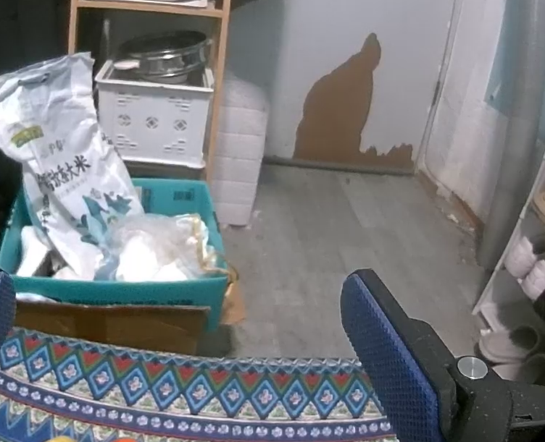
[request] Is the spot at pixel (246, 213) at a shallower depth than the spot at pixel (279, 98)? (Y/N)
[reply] Y
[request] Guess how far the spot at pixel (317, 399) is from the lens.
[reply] 1.6 feet
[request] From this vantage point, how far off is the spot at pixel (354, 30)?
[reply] 5.2 feet
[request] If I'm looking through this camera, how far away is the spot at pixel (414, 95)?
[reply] 5.8 feet
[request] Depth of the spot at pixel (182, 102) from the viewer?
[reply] 2.6 feet
